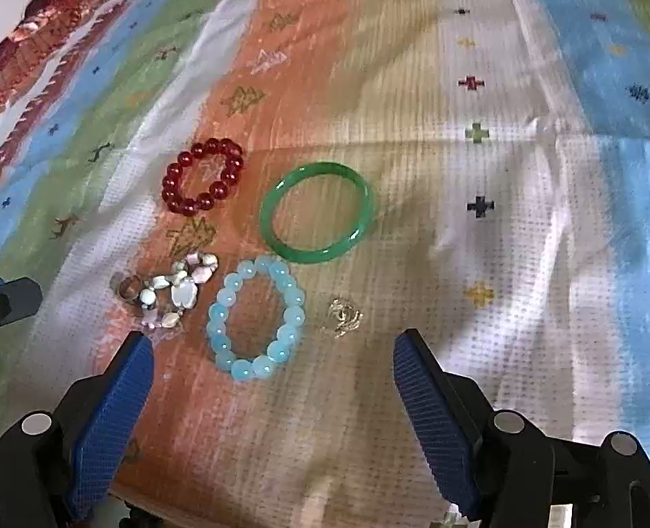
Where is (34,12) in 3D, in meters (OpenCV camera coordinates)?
(-0.690, -0.606, 0.712)

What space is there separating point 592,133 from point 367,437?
0.237 meters

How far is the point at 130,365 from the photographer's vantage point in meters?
0.097

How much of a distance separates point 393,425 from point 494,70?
26.5 cm

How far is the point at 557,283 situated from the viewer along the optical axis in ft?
0.673

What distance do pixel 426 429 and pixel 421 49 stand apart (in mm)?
321

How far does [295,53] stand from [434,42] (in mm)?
130

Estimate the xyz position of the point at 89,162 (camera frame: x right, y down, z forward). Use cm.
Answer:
(-22.9, -9.7, 36.0)

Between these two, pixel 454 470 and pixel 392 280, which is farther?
pixel 392 280

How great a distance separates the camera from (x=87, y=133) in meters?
0.391

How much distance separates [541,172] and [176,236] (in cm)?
25.0

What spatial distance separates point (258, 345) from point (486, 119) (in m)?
0.209

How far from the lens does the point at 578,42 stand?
0.934 feet

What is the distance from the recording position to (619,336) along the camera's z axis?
0.182 m

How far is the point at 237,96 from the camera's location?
0.352 m

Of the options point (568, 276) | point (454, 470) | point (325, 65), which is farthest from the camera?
point (325, 65)

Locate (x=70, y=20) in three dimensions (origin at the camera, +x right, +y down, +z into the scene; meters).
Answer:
(-0.498, -0.483, 0.630)

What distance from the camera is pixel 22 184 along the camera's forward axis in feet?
1.257

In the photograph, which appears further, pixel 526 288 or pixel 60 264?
pixel 60 264

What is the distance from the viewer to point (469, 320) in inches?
8.18

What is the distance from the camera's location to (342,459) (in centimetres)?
19.1

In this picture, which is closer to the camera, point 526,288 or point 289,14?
point 526,288

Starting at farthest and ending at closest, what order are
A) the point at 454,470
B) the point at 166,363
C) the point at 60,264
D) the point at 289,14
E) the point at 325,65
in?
the point at 289,14 → the point at 325,65 → the point at 60,264 → the point at 166,363 → the point at 454,470
